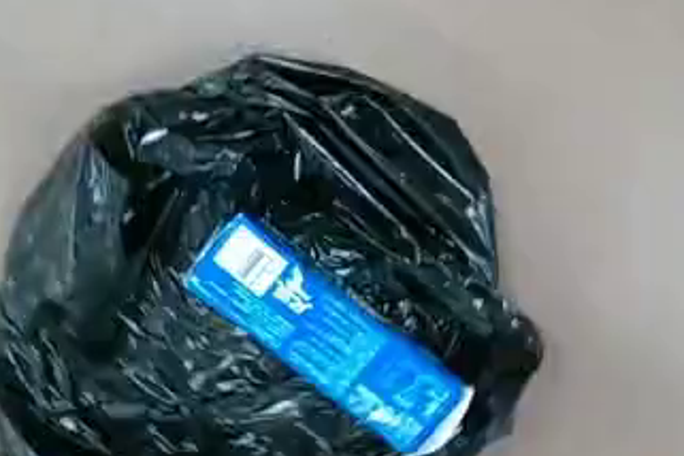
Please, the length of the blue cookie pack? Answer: close to 18.8 centimeters
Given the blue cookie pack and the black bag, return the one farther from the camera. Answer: The black bag, it's more distant.
